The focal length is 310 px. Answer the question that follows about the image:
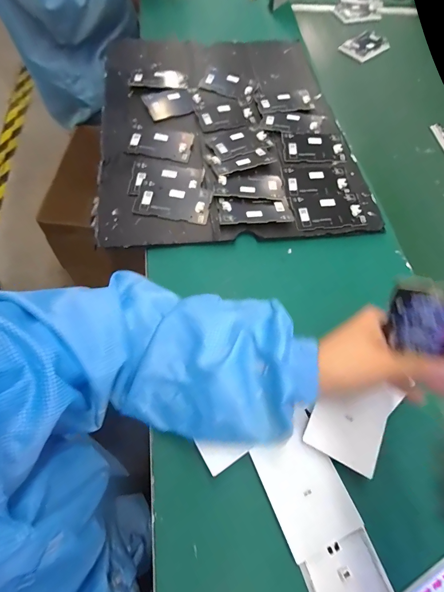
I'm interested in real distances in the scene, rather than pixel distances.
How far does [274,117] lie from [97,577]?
2.047ft

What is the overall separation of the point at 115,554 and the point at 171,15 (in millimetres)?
1043

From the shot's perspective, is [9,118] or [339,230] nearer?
[339,230]

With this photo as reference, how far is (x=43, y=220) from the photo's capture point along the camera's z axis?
701 mm

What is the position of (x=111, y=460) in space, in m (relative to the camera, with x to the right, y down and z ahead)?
(-0.157, 0.233, 0.441)

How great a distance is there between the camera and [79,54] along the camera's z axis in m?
0.789

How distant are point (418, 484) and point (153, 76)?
2.314 feet

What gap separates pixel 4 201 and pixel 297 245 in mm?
1369

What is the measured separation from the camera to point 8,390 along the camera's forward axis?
0.200m

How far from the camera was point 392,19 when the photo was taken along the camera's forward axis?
0.776 metres

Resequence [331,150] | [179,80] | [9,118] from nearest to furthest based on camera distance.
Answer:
[331,150]
[179,80]
[9,118]

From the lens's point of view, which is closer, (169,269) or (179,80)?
(169,269)

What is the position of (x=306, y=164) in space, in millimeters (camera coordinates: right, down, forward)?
(131, -204, 484)

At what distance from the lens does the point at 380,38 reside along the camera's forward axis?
70.6 cm

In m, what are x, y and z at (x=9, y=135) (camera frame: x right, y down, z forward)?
(-1.043, -0.786, 1.527)

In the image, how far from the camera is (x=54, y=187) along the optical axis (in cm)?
74.5

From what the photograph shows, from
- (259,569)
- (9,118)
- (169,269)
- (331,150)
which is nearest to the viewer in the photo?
(259,569)

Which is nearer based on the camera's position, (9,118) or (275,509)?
(275,509)

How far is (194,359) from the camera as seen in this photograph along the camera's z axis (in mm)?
265

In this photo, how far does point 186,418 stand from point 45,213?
0.644 m

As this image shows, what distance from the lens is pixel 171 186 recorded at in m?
0.437

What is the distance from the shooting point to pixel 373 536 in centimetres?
28.0

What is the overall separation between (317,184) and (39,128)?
1616 mm
